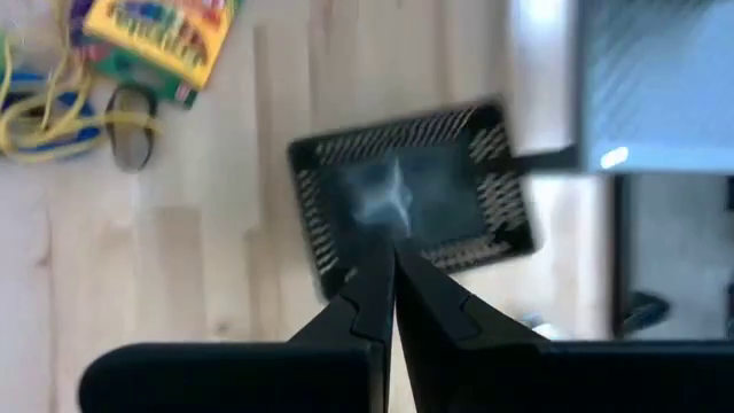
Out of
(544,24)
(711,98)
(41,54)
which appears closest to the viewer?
(41,54)

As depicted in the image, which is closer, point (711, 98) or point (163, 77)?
point (163, 77)

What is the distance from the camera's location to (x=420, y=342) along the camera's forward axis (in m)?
0.079

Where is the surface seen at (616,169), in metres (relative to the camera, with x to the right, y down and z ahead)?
(0.180, -0.027, 0.267)

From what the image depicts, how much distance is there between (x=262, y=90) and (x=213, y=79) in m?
0.036

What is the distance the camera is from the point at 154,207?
0.890 ft

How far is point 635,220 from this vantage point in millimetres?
458

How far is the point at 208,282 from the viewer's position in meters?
0.290

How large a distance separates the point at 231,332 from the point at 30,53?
0.233m

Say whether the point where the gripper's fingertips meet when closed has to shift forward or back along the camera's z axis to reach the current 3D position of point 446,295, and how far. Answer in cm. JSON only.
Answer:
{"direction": "back", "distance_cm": 3.4}

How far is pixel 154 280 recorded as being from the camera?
275 mm

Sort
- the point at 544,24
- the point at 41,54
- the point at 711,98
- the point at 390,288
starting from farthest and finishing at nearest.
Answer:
the point at 544,24 → the point at 711,98 → the point at 41,54 → the point at 390,288

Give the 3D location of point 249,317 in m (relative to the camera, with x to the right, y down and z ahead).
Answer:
(-0.095, 0.090, 0.305)

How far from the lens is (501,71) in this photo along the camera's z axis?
387 mm

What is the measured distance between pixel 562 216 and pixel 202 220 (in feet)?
1.274

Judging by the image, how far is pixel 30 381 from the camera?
25.1 centimetres

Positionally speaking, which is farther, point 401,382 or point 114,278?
point 401,382

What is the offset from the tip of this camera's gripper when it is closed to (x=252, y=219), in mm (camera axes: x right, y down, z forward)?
(-101, -8, 191)

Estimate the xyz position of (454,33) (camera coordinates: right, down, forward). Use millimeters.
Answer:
(86, -167, 360)

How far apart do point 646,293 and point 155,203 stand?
1.834 ft

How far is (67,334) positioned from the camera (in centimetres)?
25.6

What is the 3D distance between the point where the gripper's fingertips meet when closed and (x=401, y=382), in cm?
30.5

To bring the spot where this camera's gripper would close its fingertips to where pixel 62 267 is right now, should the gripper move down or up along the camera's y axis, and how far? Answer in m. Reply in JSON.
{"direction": "down", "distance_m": 0.023}

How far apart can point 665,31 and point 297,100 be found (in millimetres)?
282

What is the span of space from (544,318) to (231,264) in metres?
0.360

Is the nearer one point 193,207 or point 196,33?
point 196,33

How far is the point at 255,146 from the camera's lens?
0.296 meters
